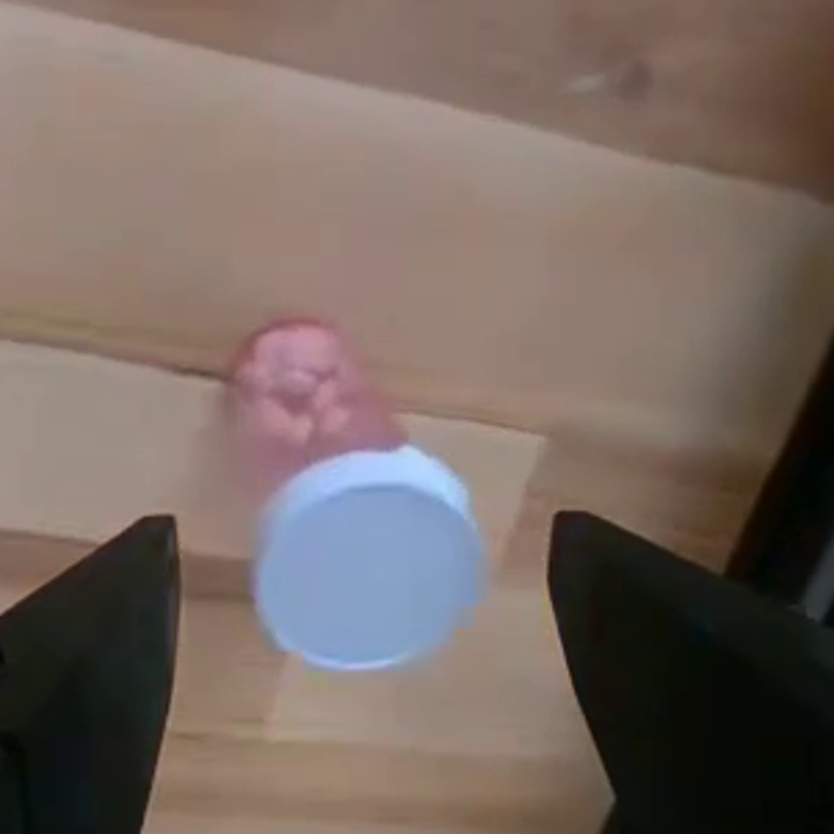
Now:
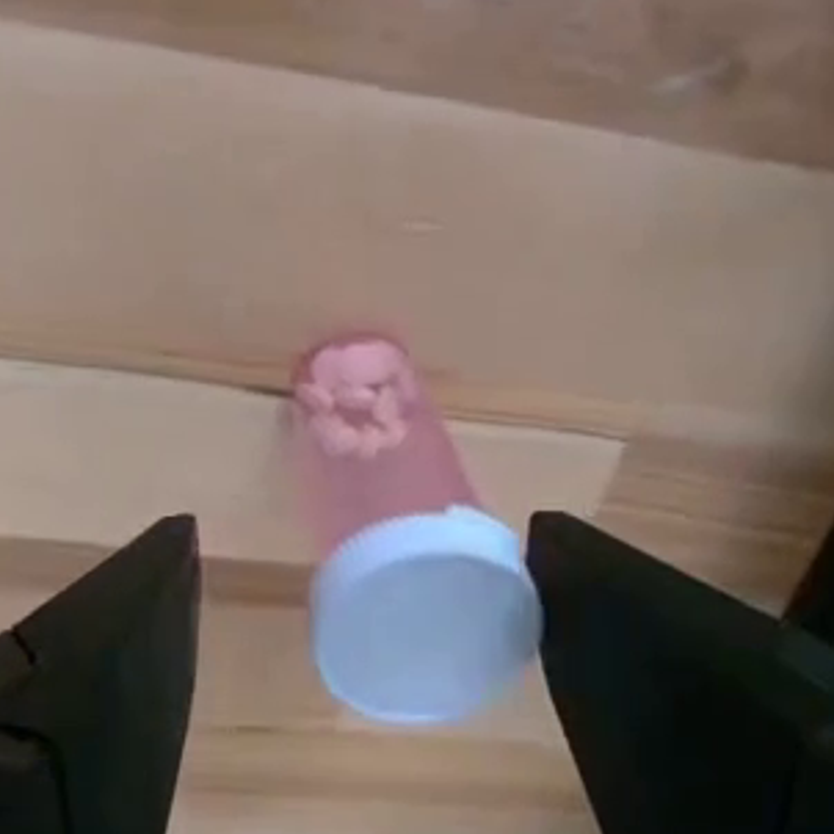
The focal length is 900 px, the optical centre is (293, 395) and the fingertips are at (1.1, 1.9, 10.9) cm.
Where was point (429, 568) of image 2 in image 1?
[360, 495]
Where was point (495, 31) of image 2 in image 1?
[418, 25]
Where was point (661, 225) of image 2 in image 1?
[577, 221]
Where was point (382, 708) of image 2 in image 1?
[327, 655]
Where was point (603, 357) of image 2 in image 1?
[526, 350]
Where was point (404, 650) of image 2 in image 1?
[350, 589]
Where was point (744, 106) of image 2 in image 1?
[650, 110]
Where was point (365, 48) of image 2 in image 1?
[302, 36]
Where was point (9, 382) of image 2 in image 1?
out of view
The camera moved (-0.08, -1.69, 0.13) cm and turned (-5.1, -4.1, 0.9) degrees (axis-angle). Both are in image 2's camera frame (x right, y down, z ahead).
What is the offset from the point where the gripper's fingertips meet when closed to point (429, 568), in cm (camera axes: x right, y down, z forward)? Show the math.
Same point in image 1: (360, 495)
Lens distortion: small
Without the rotation = (360, 495) rotated by (5.1, 4.1, -0.9) degrees = (426, 413)
Parallax in y = 413 - 568 = -155 px
Pixels from centre = 413 - 395 = 18 px
Depth = (focal length * move down - pixels from centre * move ahead) / parallax = (900 * (-1.69) - 18 * 0.13) / (-155) = (-1521 - 2.34) / (-155) = -1523.34 / (-155) = 9.8 cm
Right of the camera = (x - centre x) * depth / focal length = (429 - 293) * 9.8 / 900 = 1.5 cm
Down from the camera = (y - centre y) * depth / focal length = (568 - 395) * 9.8 / 900 = 1.9 cm
Offset = (right, down, depth) - fingertips = (1.5, 1.9, 9.8) - (1.1, 1.9, 10.9) = (0.4, 0.0, -1.1) cm
Between the fingers? yes
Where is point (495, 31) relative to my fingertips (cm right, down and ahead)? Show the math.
Same point in image 1: (418, 25)
Lens distortion: small
Without the rotation = (418, 25) rotated by (5.1, 4.1, -0.9) degrees = (484, -81)
Parallax in y = -81 - 31 = -112 px
Pixels from centre = -81 - 395 = -476 px
Depth = (focal length * move down - pixels from centre * move ahead) / parallax = (900 * (-1.69) - (-476) * 0.13) / (-112) = (-1521 - (-61.88)) / (-112) = -1459.12 / (-112) = 13.0 cm
Right of the camera = (x - centre x) * depth / focal length = (495 - 293) * 13.0 / 900 = 2.9 cm
Down from the camera = (y - centre y) * depth / focal length = (31 - 395) * 13.0 / 900 = -5.3 cm
Offset = (right, down, depth) - fingertips = (2.9, -5.3, 13.0) - (1.1, 1.9, 10.9) = (1.8, -7.2, 2.1) cm
Between the fingers? no
